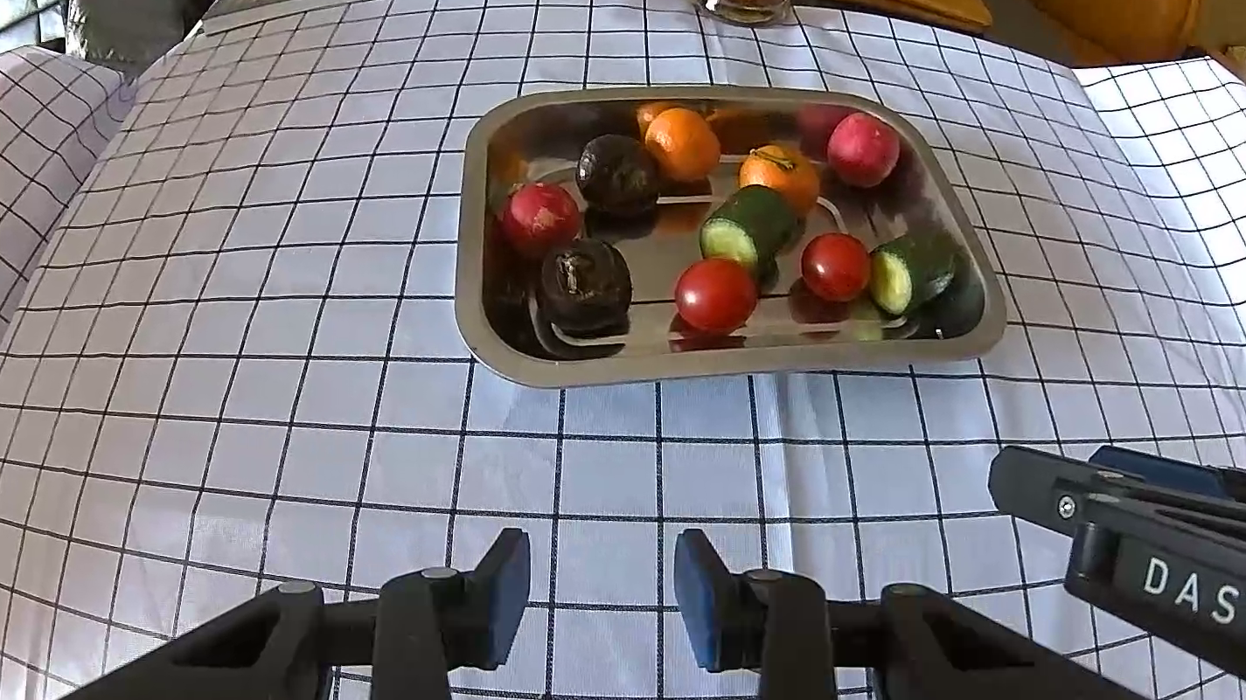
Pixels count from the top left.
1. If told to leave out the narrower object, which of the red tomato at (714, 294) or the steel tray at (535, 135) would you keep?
The steel tray
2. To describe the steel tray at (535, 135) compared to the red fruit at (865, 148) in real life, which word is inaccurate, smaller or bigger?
Smaller
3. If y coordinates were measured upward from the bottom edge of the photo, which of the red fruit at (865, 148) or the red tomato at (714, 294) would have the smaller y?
The red tomato
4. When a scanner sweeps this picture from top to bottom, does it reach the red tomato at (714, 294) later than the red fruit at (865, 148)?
Yes
